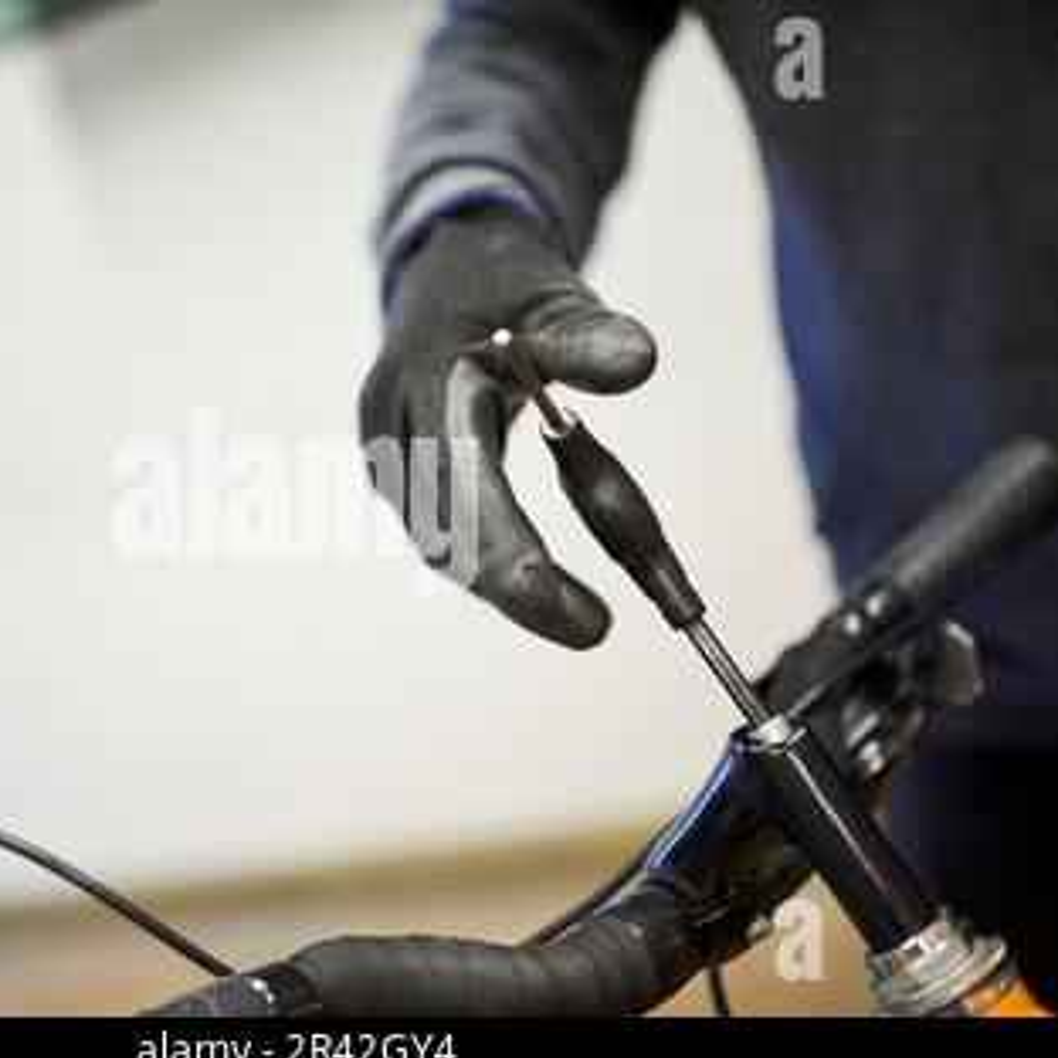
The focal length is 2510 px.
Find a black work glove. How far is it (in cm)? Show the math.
Location: (483, 405)
Edges: (483, 208), (493, 605)
Apparent span = √((493 − 483)² + (605 − 208)²) = 397 px
Real span ≈ 17.0 cm
Depth = focal length × real span ÷ apparent span = 2510 × 17.0 ÷ 397 = 107.5 cm
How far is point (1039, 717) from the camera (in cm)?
138.8
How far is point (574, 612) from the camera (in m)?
1.019
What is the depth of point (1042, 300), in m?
1.316
